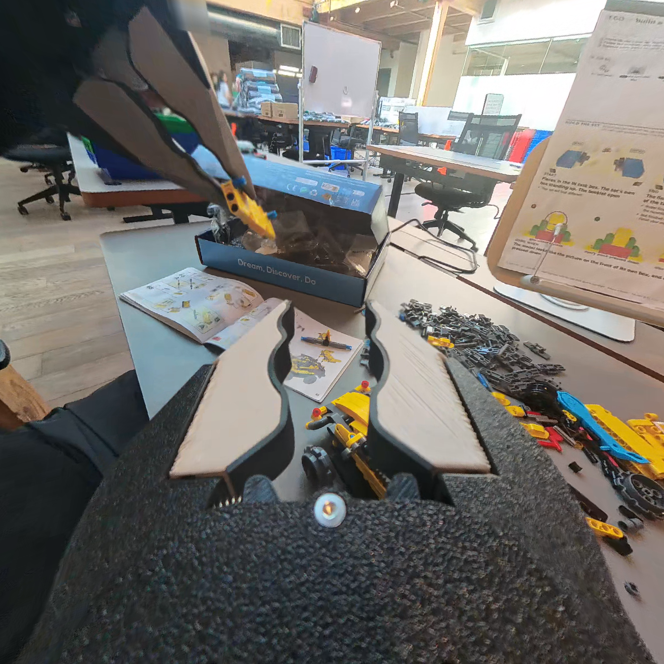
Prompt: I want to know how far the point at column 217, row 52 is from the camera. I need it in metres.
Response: 4.864

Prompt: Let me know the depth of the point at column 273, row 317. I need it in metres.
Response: 0.118

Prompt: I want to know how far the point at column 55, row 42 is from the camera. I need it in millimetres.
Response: 143

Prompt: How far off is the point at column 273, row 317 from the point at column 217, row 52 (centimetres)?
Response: 708.5

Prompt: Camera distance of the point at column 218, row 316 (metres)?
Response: 0.402

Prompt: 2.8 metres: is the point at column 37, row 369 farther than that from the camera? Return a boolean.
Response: False

